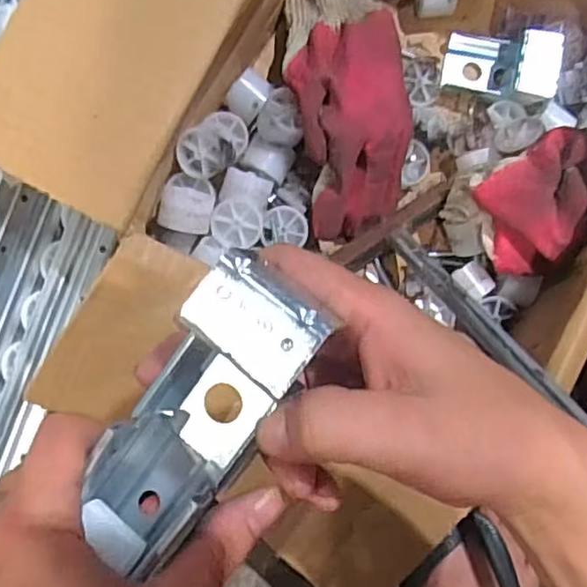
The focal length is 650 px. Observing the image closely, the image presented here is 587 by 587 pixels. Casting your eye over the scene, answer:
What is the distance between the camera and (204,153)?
436mm

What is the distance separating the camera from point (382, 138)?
0.435 m

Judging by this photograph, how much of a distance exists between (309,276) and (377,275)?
26.2 centimetres

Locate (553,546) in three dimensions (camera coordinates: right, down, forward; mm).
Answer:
(94, 92, 237)

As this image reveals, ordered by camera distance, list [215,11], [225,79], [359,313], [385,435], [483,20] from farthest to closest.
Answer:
1. [483,20]
2. [225,79]
3. [215,11]
4. [359,313]
5. [385,435]

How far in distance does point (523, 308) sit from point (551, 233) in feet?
0.219

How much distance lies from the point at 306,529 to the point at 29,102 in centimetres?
31.0

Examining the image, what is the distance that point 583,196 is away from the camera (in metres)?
0.433

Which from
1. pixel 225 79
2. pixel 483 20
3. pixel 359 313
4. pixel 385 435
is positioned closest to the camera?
pixel 385 435

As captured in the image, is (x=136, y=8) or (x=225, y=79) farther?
(x=225, y=79)

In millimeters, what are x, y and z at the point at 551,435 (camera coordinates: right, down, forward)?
(89, 49, 226)

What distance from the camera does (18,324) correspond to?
44.3cm

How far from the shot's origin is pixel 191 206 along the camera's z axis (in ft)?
1.378

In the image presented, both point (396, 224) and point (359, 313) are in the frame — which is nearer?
point (359, 313)

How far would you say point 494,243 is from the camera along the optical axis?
452mm

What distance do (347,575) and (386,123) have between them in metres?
0.292

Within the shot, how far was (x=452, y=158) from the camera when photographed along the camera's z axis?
50.2cm

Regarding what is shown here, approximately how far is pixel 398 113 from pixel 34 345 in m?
0.288

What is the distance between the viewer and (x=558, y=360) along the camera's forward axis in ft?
1.254

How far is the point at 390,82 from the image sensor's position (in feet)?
1.456

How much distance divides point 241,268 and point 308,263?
3.2 cm

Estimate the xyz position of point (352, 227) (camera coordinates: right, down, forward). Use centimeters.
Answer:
(4.3, -4.8, 47.2)
